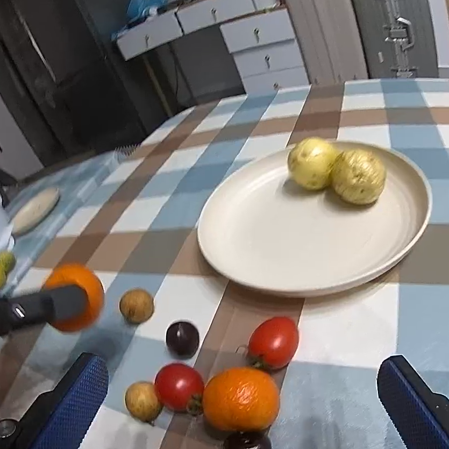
Operator: Can you estimate how wide the smooth fruit at (242, 398) actually is in centimetres? Number only.
Robot: 4.0
Operator: Compute the depth of the cream round plate at (272, 235) in camera coordinates. Measure in centimetres. Number only.
Robot: 28.3
